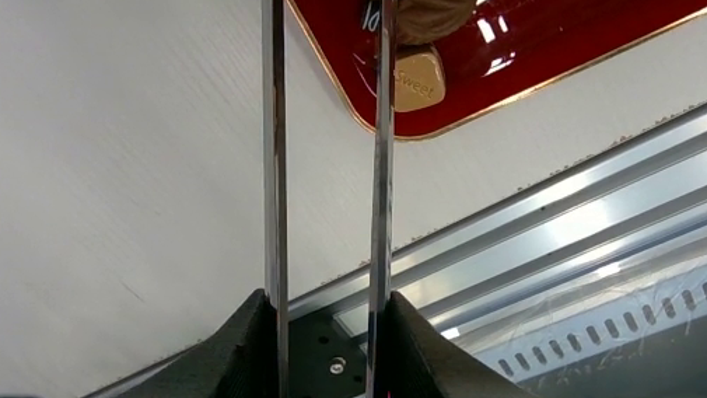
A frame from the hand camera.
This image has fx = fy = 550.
How much does the wrist need to advance for the fingertips to be even with the brown oval chocolate seen at (436, 9)? (Unit: inches)
Answer: 4.6 inches
Distance, please: fingertips to the red tray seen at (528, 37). (Unit: inches)
Answer: 6.0 inches
gripper axis vs the brown oval chocolate seen at (436, 9): inside 1 inch? Write 1 for yes and 0 for no.
Answer: 0
